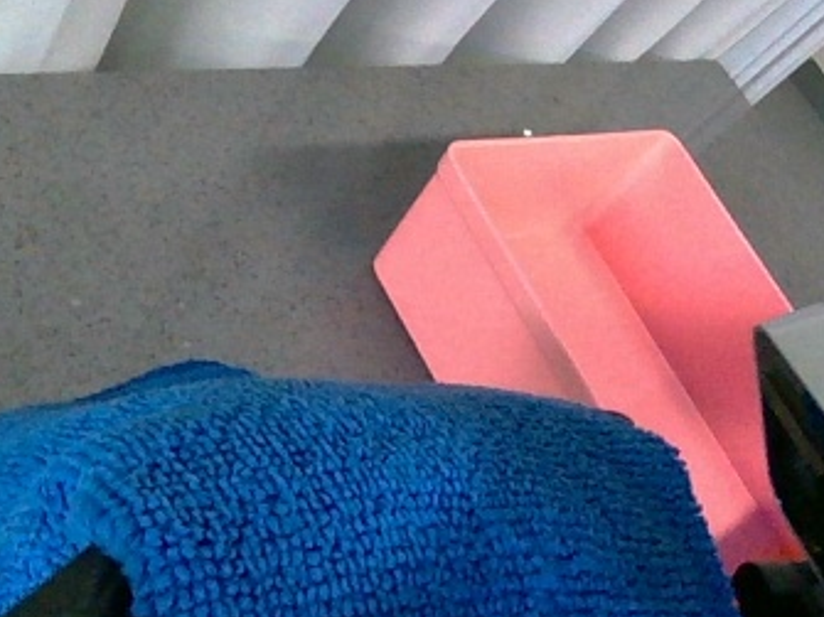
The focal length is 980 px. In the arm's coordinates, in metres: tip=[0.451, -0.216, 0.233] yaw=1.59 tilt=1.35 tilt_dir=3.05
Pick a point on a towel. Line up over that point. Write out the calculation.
Towel: at (340, 608)
Going straight down, the gripper lands at: (487, 573)
Error right in the picture ≈ -0.015 m
Error up in the picture ≈ -0.008 m
Picture right, in the arm's axes = (cos(yaw), sin(yaw)) = (cos(1.59), sin(1.59)) = (-0.019, 1.000)
Picture up, in the arm's axes = (-sin(yaw), cos(yaw)) = (-1.000, -0.019)
Move = error right × picture right + error up × picture up = -0.015 × (-0.019, 1.000) + (-0.008) × (-1.000, -0.019) = (0.008, -0.015) m
Target = tip + move = (0.451, -0.216) + (0.008, -0.015) = (0.459, -0.231) m
Distance to move = √(0.008² + (-0.015)²) = 0.017 m
Lined up already (within 0.02 m)? 0.017 < 0.02, so yes
